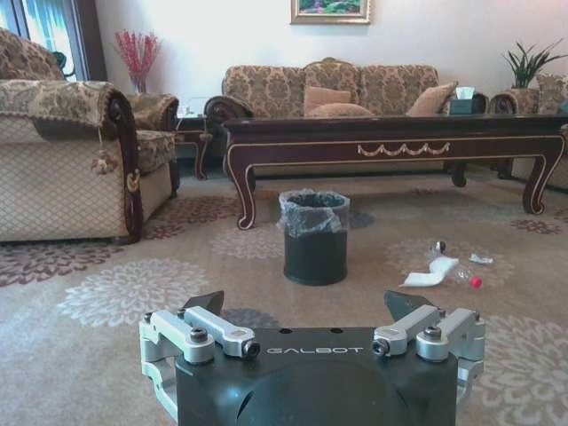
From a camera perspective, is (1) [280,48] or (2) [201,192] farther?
(1) [280,48]

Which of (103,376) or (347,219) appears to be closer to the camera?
(103,376)

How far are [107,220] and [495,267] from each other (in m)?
1.52

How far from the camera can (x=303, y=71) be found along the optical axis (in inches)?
130.49

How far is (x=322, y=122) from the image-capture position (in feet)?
5.13

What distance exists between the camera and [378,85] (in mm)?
3318

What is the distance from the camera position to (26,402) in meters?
0.70

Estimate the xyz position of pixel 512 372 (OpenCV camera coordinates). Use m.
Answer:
(0.493, 0.336, 0.755)

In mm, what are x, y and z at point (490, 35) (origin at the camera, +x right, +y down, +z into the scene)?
(2104, -1875, 3566)

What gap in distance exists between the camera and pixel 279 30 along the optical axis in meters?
3.40

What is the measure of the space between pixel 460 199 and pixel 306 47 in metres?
2.22

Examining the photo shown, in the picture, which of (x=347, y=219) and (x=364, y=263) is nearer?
(x=347, y=219)

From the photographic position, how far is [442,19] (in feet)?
11.44

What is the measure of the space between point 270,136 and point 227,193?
947 mm

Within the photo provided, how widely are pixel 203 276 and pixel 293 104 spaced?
244.0 centimetres

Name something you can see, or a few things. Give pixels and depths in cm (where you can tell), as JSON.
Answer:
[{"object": "white scrap", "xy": [480, 259], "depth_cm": 127.9}, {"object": "crumpled white paper", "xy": [430, 273], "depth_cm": 114.0}, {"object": "small clear bottle", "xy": [462, 277]}]

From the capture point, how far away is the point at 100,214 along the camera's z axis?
56.85 inches

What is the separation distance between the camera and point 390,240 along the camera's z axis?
5.043ft
